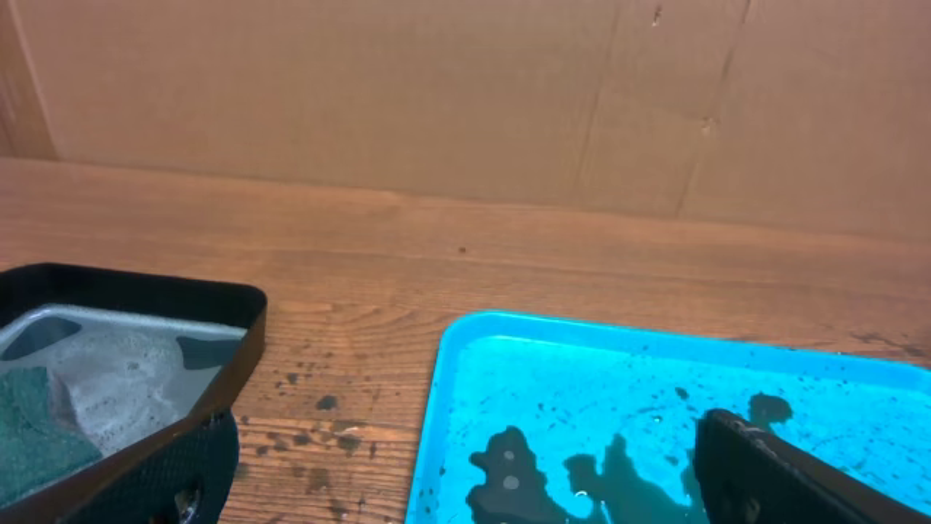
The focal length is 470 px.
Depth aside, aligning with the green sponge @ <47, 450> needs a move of 20 cm to the left and 11 cm down.
